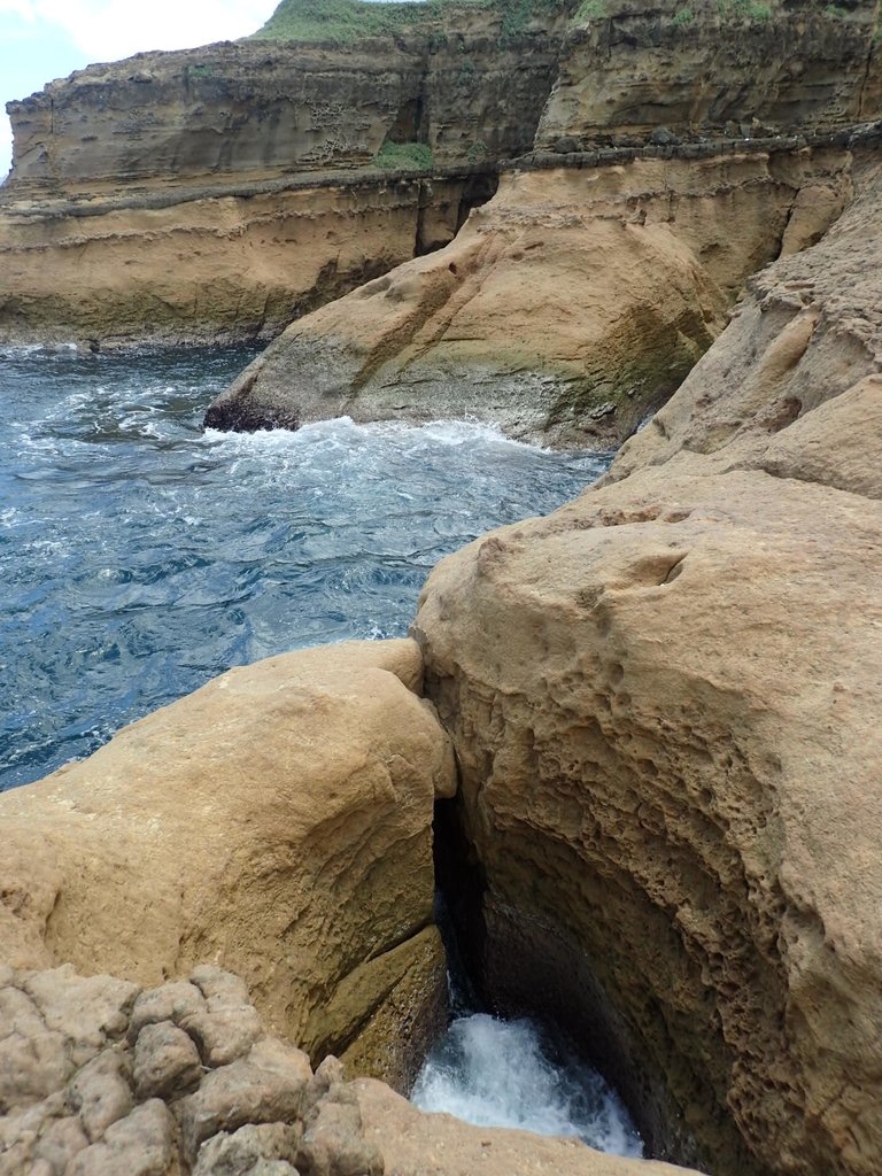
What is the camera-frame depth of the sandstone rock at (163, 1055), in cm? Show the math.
Edges: (166, 1020), (166, 1098)
Real size parallel to the image plane ≈ 17.2 cm
Size in pixels = 1098 - 1020 = 78 px
Focal length ≈ 940 px
Distance = focal length * real size / size in pixels = 940 * 17.2 / 78 = 207.3 cm
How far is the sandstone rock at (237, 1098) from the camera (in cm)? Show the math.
Edges: (179, 1119), (310, 1068)
Real size parallel to the image plane ≈ 30.5 cm
Size in pixels = sqrt((310 - 179)^2 + (1119 - 1068)^2) = 141 px
Distance = focal length * real size / size in pixels = 940 * 30.5 / 141 = 203.3 cm
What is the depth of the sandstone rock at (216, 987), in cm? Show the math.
Edges: (201, 966), (240, 1006)
Real size parallel to the image plane ≈ 14.4 cm
Size in pixels = sqrt((240 - 201)^2 + (1006 - 966)^2) = 56 px
Distance = focal length * real size / size in pixels = 940 * 14.4 / 56 = 241.7 cm
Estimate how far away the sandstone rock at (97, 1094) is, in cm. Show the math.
Edges: (115, 1047), (91, 1142)
Real size parallel to the image plane ≈ 21.2 cm
Size in pixels = sqrt((115 - 91)^2 + (1142 - 1047)^2) = 98 px
Distance = focal length * real size / size in pixels = 940 * 21.2 / 98 = 203.3 cm
